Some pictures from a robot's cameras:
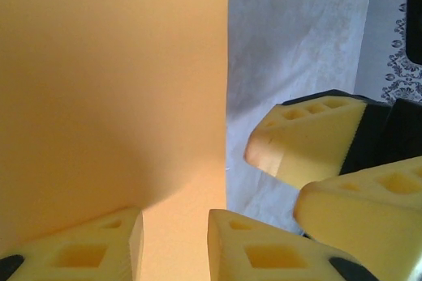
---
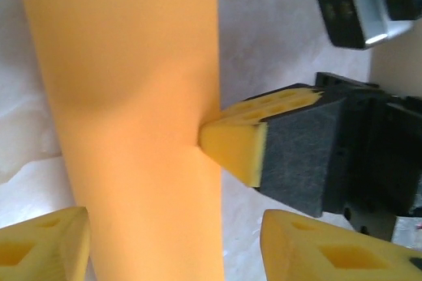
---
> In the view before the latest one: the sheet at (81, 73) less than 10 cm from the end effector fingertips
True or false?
true
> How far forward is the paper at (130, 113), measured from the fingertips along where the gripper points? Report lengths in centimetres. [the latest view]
6
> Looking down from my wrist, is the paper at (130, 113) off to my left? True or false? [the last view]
true
